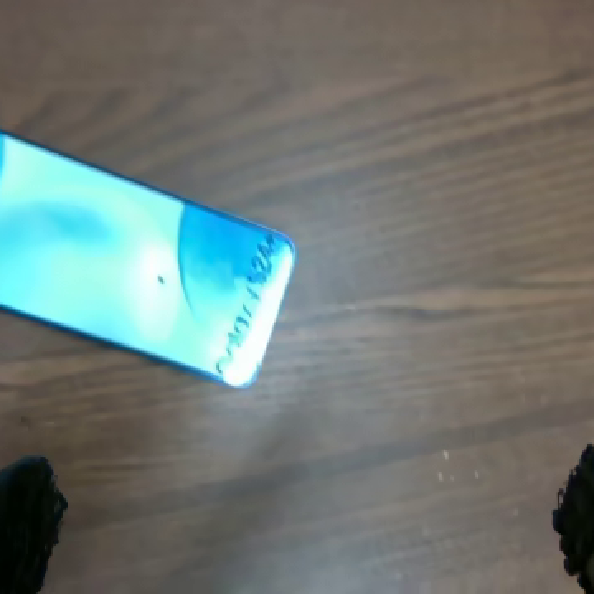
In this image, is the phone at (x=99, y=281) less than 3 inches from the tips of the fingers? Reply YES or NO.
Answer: NO
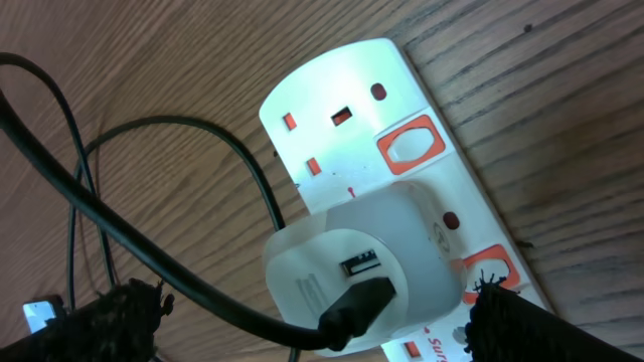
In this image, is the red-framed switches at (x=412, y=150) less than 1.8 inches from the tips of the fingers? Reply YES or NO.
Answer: NO
